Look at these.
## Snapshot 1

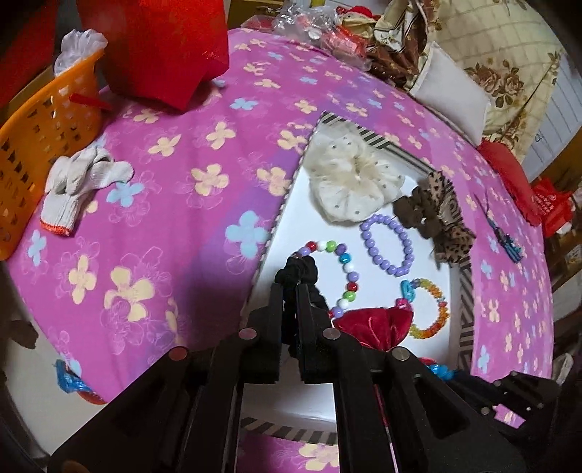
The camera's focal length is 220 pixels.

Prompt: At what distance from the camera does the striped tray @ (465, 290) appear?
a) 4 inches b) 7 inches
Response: b

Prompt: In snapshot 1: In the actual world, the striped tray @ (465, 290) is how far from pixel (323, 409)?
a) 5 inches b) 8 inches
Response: b

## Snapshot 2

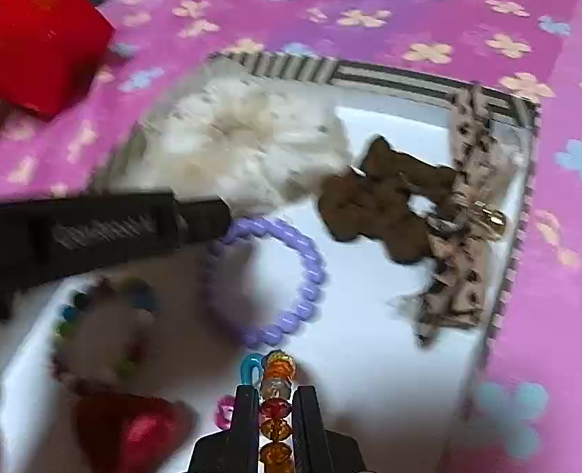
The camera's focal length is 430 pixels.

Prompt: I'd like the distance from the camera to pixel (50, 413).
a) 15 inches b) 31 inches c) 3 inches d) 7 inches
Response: d

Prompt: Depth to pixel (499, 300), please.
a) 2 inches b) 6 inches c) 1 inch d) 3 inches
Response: b

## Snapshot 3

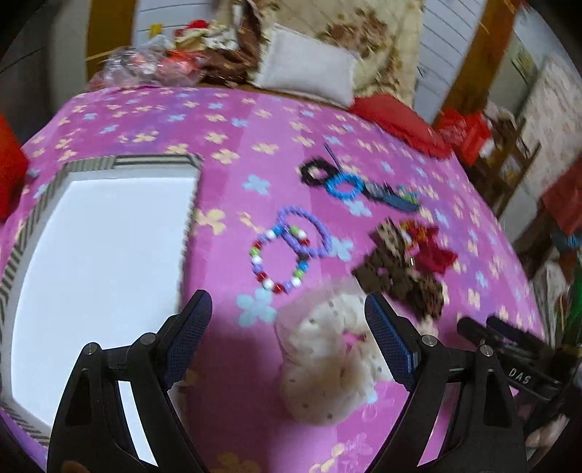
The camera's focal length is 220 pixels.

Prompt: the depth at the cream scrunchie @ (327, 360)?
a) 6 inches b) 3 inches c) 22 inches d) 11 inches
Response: a

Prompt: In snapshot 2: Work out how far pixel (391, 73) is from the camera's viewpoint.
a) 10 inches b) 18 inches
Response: a

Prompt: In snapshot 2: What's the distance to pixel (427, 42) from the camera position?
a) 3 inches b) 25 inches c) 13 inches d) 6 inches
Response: c

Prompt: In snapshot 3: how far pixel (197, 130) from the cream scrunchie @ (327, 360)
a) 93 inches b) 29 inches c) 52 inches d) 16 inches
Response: d

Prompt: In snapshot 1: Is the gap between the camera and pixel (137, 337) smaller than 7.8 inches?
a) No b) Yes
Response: b

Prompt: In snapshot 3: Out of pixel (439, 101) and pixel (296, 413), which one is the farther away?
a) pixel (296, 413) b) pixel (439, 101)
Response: b

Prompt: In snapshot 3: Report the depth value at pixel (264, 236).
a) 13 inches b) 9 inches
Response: b

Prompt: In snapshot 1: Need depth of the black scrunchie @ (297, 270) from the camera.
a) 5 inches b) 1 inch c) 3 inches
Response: a

